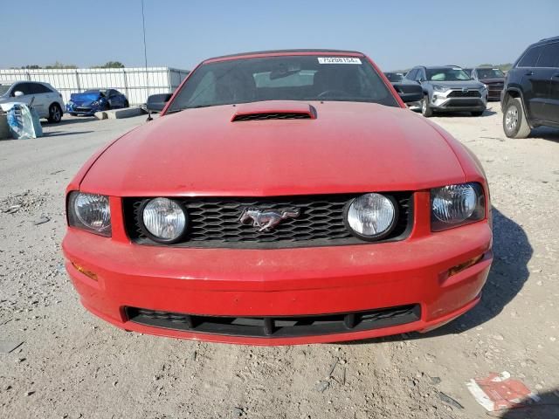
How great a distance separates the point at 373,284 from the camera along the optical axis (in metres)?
1.46

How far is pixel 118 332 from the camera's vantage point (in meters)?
2.17

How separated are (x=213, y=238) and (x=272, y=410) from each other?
0.72 metres

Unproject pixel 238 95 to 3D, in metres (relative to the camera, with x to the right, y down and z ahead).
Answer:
(-0.28, -0.77, 2.80)

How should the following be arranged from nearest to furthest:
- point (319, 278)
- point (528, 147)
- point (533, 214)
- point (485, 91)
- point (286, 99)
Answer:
point (319, 278), point (286, 99), point (533, 214), point (528, 147), point (485, 91)

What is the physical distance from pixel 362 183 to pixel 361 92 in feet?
4.80

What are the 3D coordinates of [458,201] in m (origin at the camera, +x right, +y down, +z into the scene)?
(0.72, -0.03, 1.68)

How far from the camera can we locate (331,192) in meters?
1.51

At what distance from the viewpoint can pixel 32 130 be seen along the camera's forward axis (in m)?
11.1

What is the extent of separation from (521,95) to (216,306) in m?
7.80

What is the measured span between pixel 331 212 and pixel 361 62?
1.88 metres

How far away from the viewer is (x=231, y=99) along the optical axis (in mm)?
2781

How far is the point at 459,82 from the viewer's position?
12219mm

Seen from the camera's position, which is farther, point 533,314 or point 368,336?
point 533,314

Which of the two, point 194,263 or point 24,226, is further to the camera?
point 24,226

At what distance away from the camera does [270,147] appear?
173 centimetres

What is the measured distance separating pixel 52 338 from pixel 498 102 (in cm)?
2081

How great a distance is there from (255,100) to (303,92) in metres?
0.33

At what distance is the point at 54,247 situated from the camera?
3268 millimetres

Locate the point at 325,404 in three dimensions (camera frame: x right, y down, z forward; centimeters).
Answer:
(18, 78, 165)

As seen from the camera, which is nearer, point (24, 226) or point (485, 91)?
point (24, 226)

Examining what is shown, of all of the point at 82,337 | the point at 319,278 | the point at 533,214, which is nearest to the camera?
the point at 319,278

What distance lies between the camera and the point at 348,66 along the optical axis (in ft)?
9.74
